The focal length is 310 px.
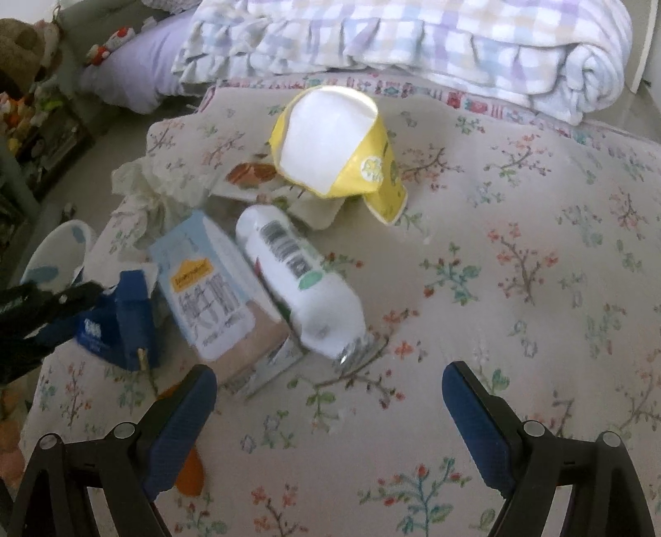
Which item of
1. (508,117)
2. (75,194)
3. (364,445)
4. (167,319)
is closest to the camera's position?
(364,445)

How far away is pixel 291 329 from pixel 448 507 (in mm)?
128

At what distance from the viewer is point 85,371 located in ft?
0.61

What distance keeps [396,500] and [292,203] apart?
7.47 inches

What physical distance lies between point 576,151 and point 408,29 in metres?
0.20

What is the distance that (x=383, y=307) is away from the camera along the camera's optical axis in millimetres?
179

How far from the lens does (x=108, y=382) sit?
0.18 meters

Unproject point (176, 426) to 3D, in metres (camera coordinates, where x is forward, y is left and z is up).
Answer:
(0.063, 0.039, -0.037)

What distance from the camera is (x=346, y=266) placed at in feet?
0.64

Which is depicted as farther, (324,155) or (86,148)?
(86,148)

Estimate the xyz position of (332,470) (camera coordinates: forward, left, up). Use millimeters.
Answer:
(139, 0, -100)

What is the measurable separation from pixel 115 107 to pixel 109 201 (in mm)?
949

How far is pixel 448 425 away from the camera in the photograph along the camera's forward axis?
0.14 metres

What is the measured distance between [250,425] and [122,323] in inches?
3.92

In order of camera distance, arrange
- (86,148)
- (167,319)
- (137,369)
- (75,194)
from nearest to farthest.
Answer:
(137,369), (167,319), (75,194), (86,148)

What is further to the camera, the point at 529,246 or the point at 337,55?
the point at 337,55

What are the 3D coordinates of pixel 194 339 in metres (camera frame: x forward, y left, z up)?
(0.145, 0.071, -0.031)

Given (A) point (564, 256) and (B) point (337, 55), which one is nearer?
(A) point (564, 256)

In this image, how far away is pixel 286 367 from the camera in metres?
0.16

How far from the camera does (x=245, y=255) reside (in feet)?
0.60

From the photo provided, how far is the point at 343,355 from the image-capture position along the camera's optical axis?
146mm

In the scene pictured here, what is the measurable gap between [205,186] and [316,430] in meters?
0.18

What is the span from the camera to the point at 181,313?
15.5 centimetres
